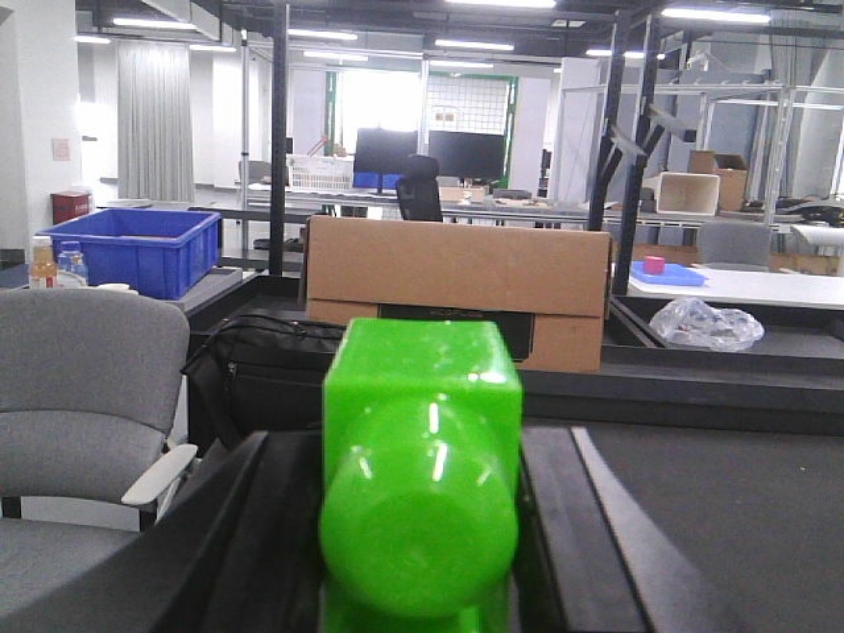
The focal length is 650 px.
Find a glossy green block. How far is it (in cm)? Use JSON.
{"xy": [420, 476], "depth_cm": 8.0}
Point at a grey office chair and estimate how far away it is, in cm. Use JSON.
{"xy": [86, 397], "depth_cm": 123.8}
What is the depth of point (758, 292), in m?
2.19
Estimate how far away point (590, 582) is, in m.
0.07
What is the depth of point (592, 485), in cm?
8.9
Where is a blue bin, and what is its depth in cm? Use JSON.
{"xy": [129, 249], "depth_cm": 152.1}
